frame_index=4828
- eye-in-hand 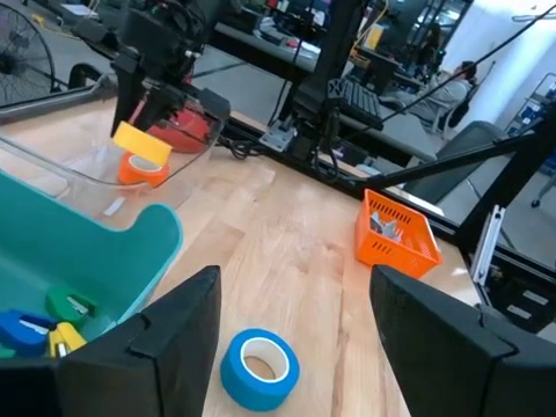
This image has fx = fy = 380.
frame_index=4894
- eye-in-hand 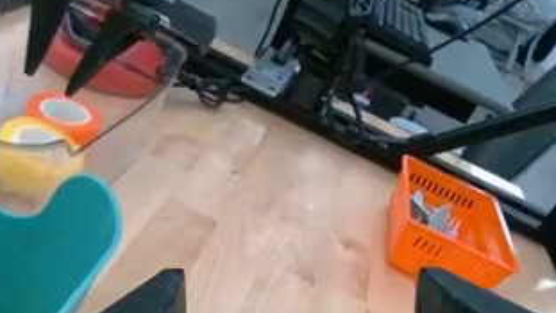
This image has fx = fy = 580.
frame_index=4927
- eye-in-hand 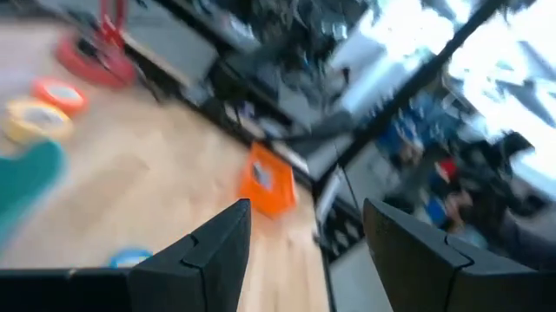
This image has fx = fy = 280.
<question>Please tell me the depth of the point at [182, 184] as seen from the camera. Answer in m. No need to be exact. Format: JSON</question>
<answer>{"answer_m": 0.46}</answer>
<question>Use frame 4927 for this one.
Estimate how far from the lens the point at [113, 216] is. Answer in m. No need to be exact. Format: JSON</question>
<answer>{"answer_m": 0.34}</answer>
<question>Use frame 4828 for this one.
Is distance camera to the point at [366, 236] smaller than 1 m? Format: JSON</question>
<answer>{"answer": true}</answer>
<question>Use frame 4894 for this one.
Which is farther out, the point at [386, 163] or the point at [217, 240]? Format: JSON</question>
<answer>{"answer": "point at [386, 163]"}</answer>
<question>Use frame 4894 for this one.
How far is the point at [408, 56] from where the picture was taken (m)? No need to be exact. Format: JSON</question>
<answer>{"answer_m": 0.99}</answer>
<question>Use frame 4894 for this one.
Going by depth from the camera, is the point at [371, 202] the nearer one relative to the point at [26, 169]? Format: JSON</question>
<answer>{"answer": false}</answer>
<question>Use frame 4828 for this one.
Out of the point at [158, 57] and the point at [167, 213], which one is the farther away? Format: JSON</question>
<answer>{"answer": "point at [158, 57]"}</answer>
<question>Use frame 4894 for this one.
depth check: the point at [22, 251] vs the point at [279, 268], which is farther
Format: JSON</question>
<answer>{"answer": "point at [279, 268]"}</answer>
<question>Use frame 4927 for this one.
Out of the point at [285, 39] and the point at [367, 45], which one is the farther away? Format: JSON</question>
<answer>{"answer": "point at [367, 45]"}</answer>
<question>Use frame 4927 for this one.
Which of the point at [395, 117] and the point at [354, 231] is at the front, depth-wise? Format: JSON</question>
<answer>{"answer": "point at [395, 117]"}</answer>
